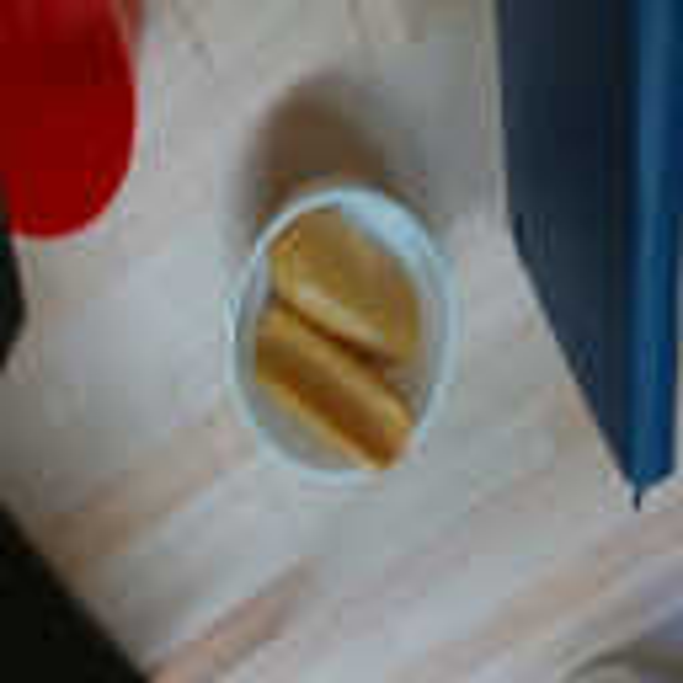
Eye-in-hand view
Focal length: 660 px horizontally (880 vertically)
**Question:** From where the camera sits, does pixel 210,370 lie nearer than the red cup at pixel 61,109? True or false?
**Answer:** false

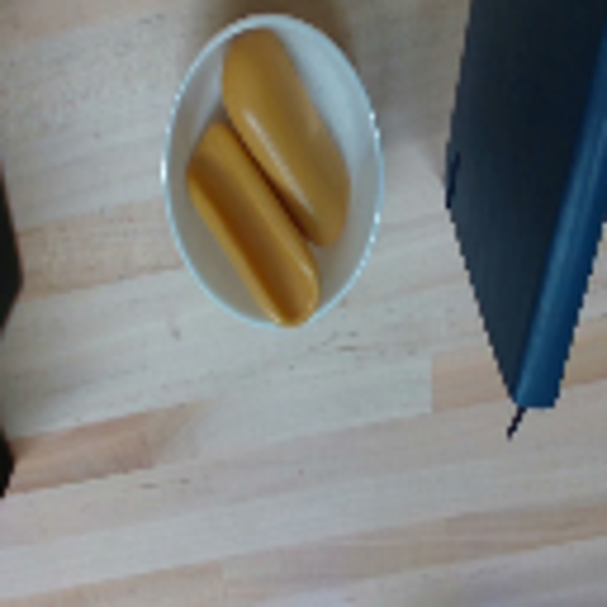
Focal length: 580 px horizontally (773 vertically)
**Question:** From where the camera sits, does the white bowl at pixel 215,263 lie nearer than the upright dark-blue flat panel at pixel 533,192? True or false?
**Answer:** false

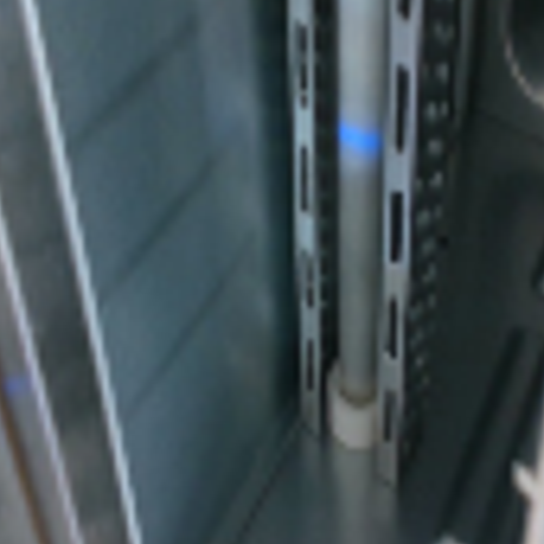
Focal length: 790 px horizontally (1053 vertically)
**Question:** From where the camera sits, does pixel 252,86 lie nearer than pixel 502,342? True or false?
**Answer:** true

